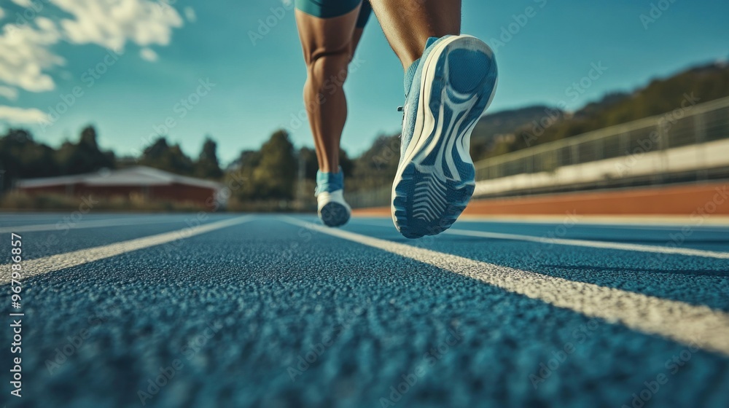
The distance between the lens and the blue running shoe at (x=441, y=133) is 0.765 meters.
The distance between the lens and the point at (x=472, y=73) is 0.757 meters.
The distance between the lens and the point at (x=446, y=208) is 0.779 meters.
The distance between the lens and the point at (x=469, y=81) is 0.760 meters.
The distance between the lens and the point at (x=450, y=159) is 0.766 meters.
As the crow flies, the point at (x=469, y=81) to the blue running shoe at (x=441, y=133) is 0.079 meters.
